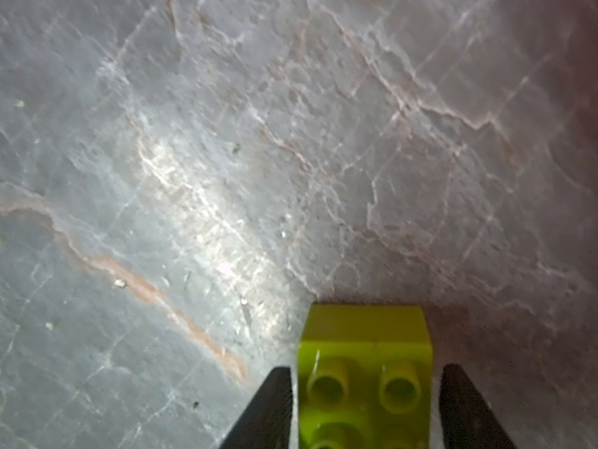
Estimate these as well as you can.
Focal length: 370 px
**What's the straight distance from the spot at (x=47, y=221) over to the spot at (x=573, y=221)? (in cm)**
14

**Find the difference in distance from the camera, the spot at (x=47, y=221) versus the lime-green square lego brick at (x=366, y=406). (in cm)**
3

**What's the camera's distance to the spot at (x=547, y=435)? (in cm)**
10

